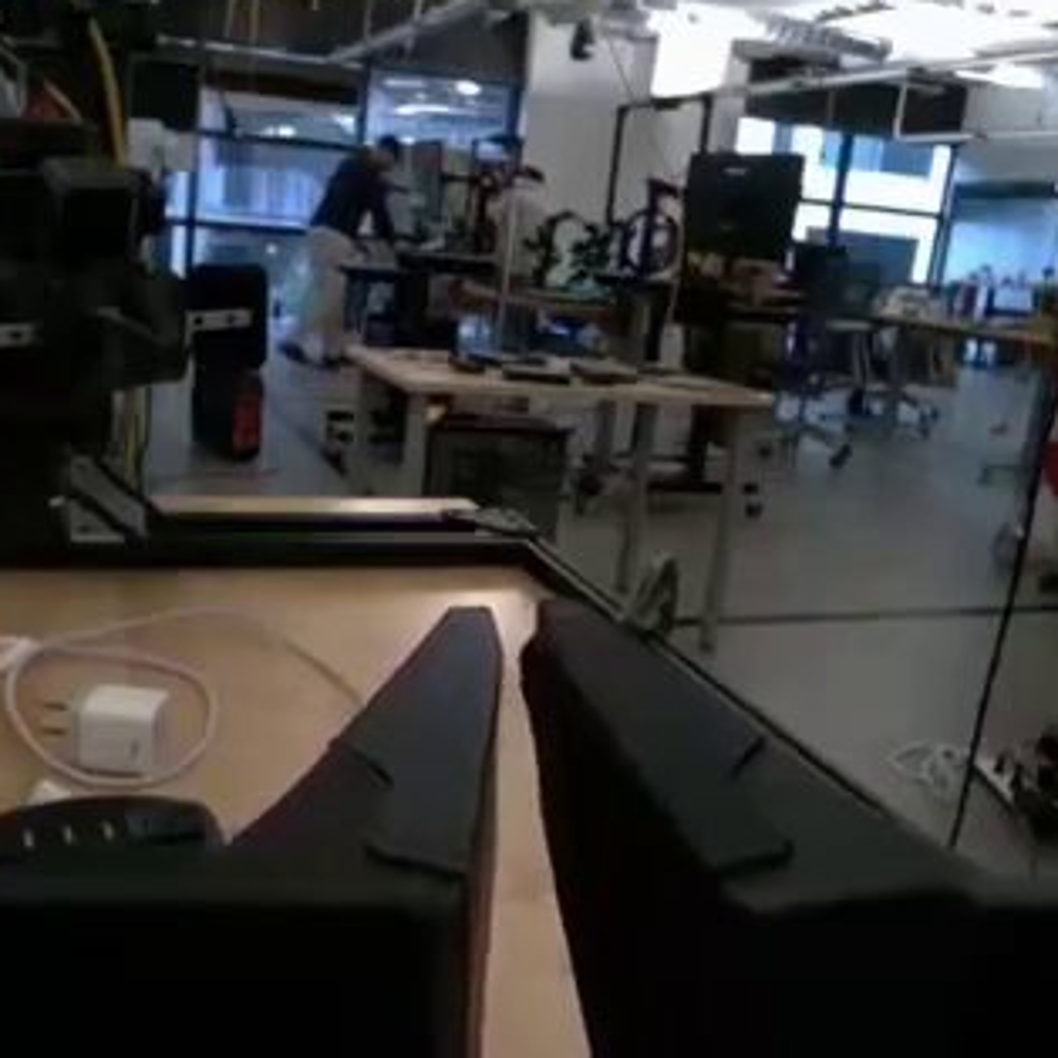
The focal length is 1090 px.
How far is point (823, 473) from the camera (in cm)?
502.9
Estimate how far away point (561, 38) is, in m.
5.464
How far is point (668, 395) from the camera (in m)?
2.851
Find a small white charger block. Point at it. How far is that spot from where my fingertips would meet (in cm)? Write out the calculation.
Where the fingertips would meet: pixel (511, 644), depth ≈ 10.9 cm
Small white charger block: pixel (119, 709), depth ≈ 49.3 cm
Ahead = object depth − fingertip depth = 49.3 − 10.9 = 38.4 cm
Right of the fingertips ≈ -14.0 cm
Down from the fingertips ≈ 9.5 cm
Distance = √(ahead² + right² + down²) = √(38.4² + (-14.0)² + 9.5²) = 42.0 cm
